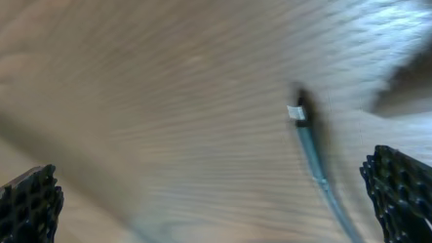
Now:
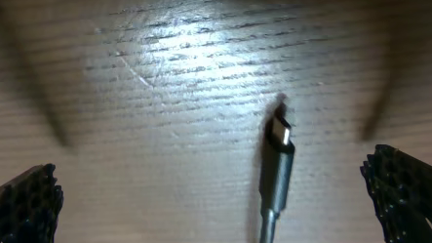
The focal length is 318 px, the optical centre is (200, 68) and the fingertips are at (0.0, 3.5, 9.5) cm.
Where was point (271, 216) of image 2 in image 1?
[316, 182]
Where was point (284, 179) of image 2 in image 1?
[314, 151]
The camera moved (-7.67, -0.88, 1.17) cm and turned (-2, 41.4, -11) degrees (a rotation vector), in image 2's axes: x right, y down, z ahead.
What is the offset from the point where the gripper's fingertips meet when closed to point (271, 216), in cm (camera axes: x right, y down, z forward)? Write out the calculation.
Match in image 1: (316, 182)
Lens distortion: small
Without the rotation = (316, 182) rotated by (2, -41.4, 11) degrees = (53, 170)
Parallax in x = 53 − 271 = -218 px
Pixels from centre = 53 − 200 = -147 px
Depth = (focal length × move right − pixels from centre × move ahead) ÷ parallax = (318 × (-7.67) − (-147) × 1.17) ÷ (-218) = (-2439.06 − (-171.99)) ÷ (-218) = -2267.07 ÷ (-218) = 10.4 cm
Right of the camera = (x − centre x) × depth ÷ focal length = (271 − 200) × 10.4 ÷ 318 = 2.3 cm
Down from the camera = (y − centre y) × depth ÷ focal length = (216 − 68) × 10.4 ÷ 318 = 4.8 cm
From the fingertips = (right, down, depth) − fingertips = (2.3, 4.8, 10.4) − (0.0, 3.5, 9.5) = (2.3, 1.3, 0.9) cm
Between the fingers? maybe
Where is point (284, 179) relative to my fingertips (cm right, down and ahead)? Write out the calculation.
Match in image 1: (314, 151)
Lens distortion: small
Without the rotation = (314, 151) rotated by (2, -41.4, 11) degrees = (57, 138)
Parallax in x = 57 − 284 = -227 px
Pixels from centre = 57 − 200 = -143 px
Depth = (focal length × move right − pixels from centre × move ahead) ÷ parallax = (318 × (-7.67) − (-143) × 1.17) ÷ (-227) = (-2439.06 − (-167.31)) ÷ (-227) = -2271.75 ÷ (-227) = 10.0 cm
Right of the camera = (x − centre x) × depth ÷ focal length = (284 − 200) × 10.0 ÷ 318 = 2.6 cm
Down from the camera = (y − centre y) × depth ÷ focal length = (179 − 68) × 10.0 ÷ 318 = 3.5 cm
From the fingertips = (right, down, depth) − fingertips = (2.6, 3.5, 10.0) − (0.0, 3.5, 9.5) = (2.6, 0.0, 0.5) cm
Between the fingers? maybe
